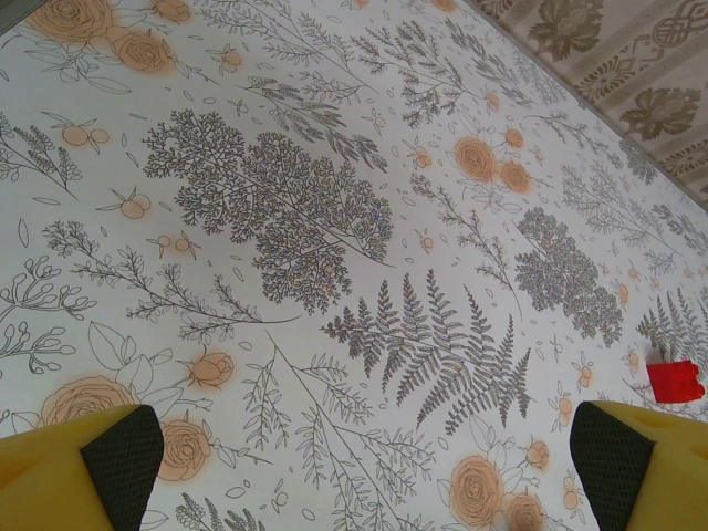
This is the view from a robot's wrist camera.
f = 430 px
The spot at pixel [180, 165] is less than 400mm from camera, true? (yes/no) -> yes
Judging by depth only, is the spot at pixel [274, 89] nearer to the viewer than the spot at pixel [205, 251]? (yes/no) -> no
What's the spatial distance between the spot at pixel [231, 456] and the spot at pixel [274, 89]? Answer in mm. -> 221mm
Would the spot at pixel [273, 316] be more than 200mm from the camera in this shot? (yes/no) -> yes
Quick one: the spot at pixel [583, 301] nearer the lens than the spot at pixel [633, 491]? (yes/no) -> no
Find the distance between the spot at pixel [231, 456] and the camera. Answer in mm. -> 211mm
